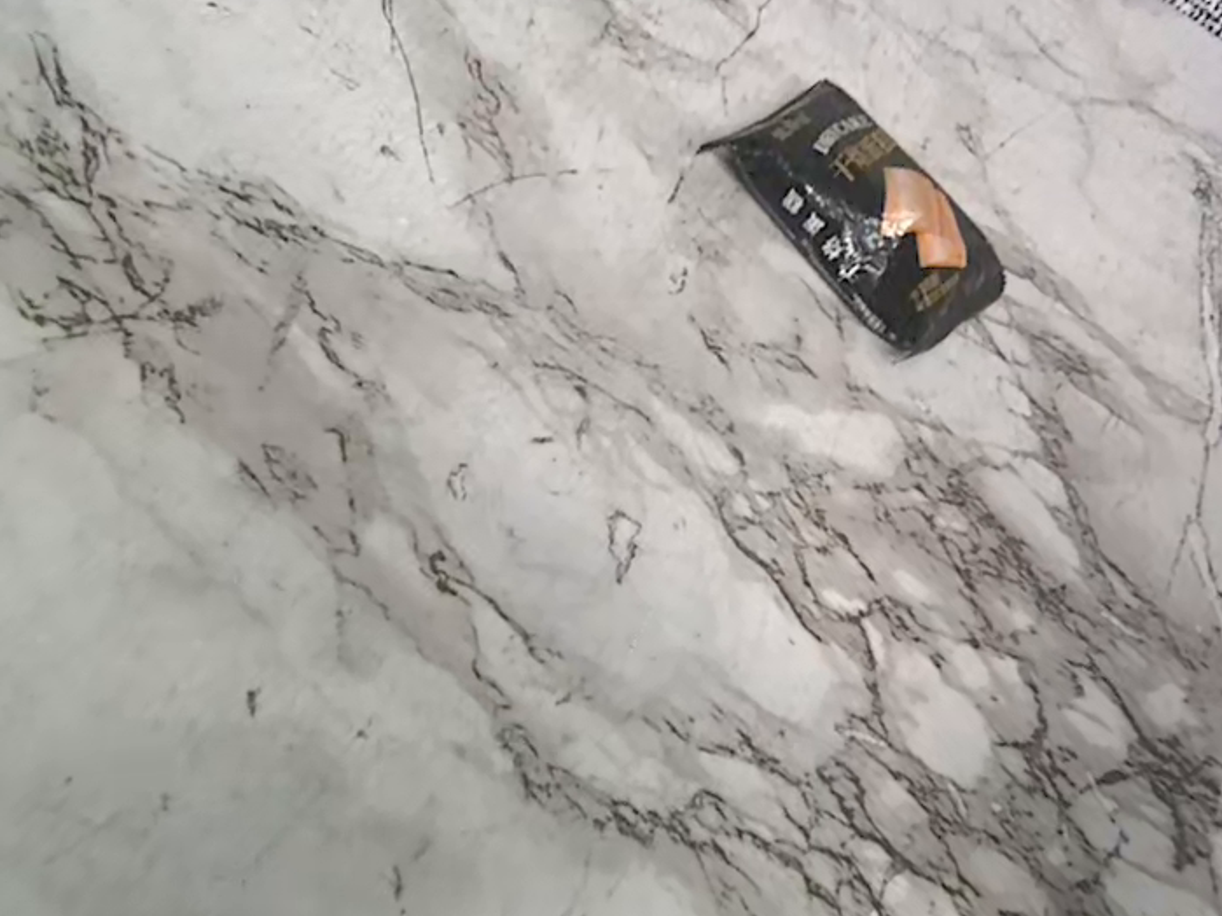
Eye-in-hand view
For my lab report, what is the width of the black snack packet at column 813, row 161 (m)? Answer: 0.037 m
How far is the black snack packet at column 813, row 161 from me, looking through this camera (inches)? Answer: 12.0 in
